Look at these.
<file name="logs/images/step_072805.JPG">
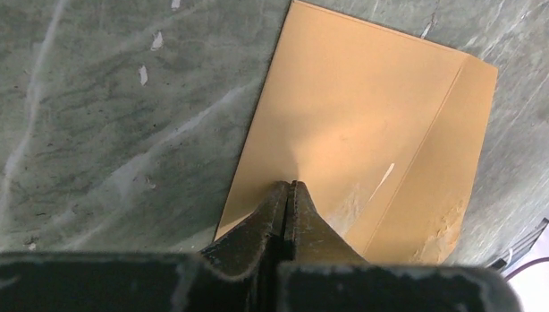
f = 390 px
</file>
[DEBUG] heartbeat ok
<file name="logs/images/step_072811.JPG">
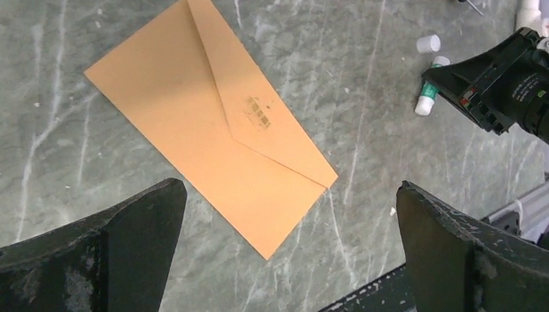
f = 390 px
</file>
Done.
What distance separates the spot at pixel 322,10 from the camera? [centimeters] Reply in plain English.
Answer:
In this image, the depth of the spot at pixel 322,10 is roughly 37.6 cm.
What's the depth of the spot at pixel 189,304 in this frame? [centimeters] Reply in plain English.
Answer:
Relative to the camera, the spot at pixel 189,304 sits at a depth of 33.3 cm.
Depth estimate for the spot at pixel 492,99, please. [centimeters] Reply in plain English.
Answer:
The spot at pixel 492,99 appears at a camera distance of 37.2 cm.
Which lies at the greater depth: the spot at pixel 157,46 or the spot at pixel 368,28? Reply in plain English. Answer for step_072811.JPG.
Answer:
Looking at the spot at pixel 157,46 and the spot at pixel 368,28, the one further back is the spot at pixel 368,28.
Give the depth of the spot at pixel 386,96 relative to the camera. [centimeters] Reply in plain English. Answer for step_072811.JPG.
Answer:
The spot at pixel 386,96 has a depth from the camera of 43.6 cm.
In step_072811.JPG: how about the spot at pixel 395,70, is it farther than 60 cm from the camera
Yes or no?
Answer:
no
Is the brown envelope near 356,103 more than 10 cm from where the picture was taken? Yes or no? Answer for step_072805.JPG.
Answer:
yes
